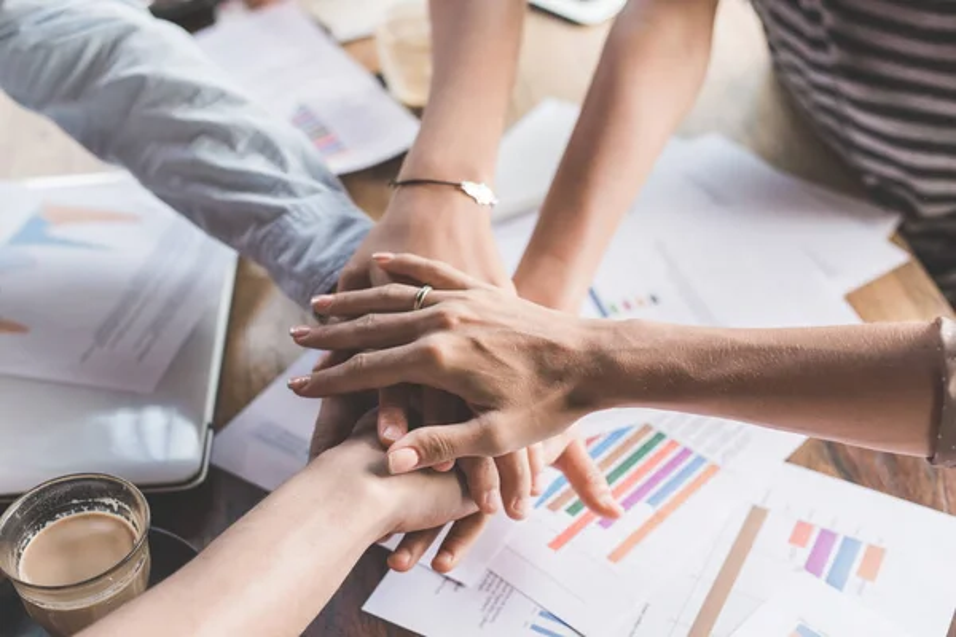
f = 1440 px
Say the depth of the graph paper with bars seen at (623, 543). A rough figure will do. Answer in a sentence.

I'd estimate 968 millimetres.

